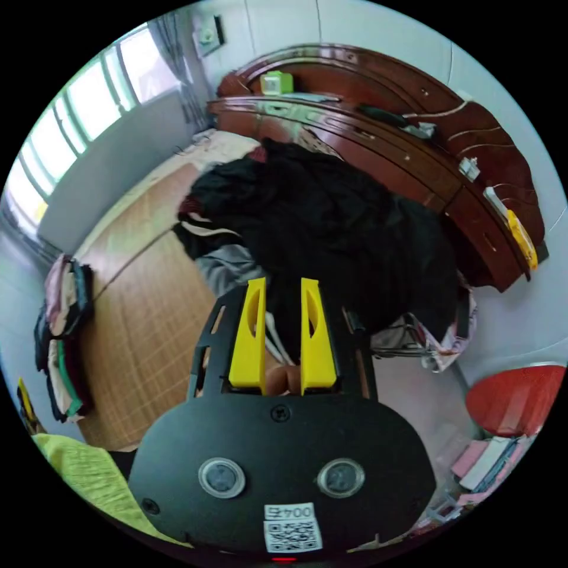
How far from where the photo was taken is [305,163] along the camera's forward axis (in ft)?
1.178

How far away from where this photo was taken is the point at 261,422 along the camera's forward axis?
0.042 m

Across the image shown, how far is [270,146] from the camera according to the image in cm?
37.8

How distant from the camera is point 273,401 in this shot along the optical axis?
0.047m
